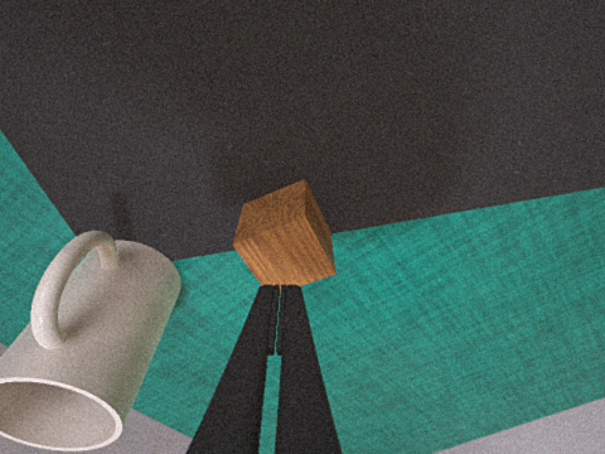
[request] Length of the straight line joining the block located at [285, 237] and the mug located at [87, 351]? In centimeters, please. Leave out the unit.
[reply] 11.2
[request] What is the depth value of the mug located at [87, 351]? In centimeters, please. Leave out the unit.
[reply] 17.1
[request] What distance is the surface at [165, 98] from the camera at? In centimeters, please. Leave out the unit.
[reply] 18.6
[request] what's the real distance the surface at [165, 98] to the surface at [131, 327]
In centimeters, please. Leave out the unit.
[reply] 12.8
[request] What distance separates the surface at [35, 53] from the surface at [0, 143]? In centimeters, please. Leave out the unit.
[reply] 6.2
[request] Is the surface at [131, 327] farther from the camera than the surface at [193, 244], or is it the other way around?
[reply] surface at [193, 244]
